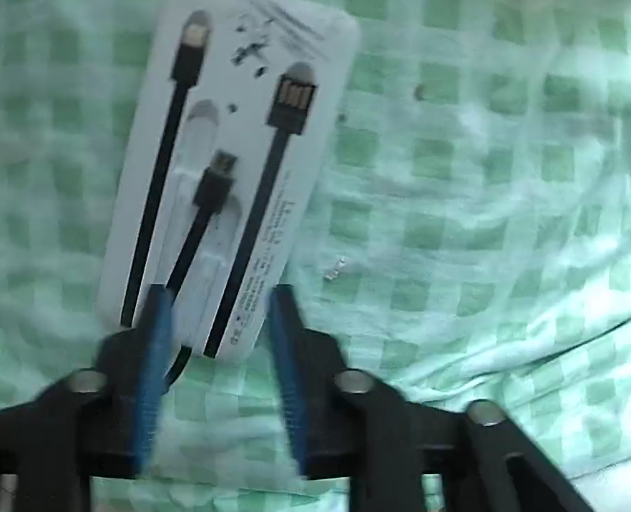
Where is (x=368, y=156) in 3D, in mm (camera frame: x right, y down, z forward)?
(20, -36, 158)

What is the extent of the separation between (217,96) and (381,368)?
0.432 feet

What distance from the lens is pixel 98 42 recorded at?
0.139 metres

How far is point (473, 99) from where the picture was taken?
151mm

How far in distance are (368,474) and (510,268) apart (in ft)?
0.453

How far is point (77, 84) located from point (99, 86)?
10 millimetres

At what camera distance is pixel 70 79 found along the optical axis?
0.472 ft

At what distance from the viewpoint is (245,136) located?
14.5cm

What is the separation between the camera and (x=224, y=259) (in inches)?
6.39

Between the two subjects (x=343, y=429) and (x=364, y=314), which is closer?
(x=343, y=429)

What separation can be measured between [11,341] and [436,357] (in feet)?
0.680

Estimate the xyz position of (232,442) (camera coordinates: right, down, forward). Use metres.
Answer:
(-0.035, 0.090, 0.195)

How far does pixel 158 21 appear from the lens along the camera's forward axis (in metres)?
0.135

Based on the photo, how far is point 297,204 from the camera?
15.4cm

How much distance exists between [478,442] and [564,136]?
13.7 centimetres

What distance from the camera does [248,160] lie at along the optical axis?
148 mm

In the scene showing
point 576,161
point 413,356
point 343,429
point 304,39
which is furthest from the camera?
point 413,356

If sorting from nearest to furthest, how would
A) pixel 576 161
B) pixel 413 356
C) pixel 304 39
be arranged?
pixel 304 39, pixel 576 161, pixel 413 356

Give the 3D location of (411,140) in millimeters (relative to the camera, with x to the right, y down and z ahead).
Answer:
(37, -41, 157)

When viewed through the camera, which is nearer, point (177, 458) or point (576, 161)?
point (576, 161)

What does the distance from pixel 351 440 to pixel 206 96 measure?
11.8 cm

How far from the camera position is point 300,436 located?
0.075 m

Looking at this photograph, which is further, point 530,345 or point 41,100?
point 530,345
